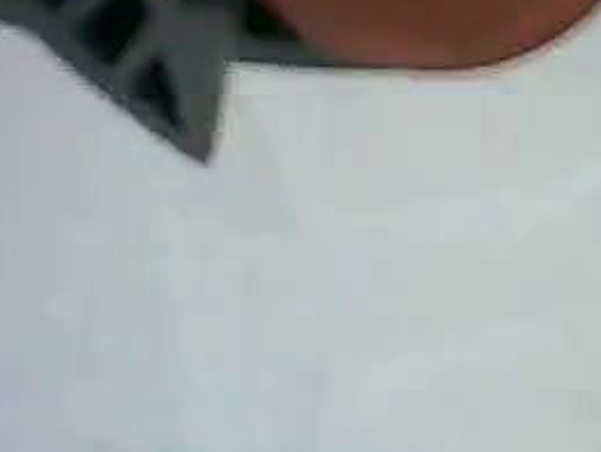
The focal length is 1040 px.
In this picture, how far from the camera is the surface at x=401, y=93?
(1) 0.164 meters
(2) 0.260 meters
2

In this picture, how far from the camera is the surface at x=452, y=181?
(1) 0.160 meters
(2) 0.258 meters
2

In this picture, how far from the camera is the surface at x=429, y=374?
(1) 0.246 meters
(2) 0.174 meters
1

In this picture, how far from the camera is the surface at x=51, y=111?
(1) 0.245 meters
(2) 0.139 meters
1

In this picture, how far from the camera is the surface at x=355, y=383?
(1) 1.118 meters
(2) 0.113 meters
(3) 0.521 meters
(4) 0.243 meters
4

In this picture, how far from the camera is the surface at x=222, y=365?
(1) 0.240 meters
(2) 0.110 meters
1

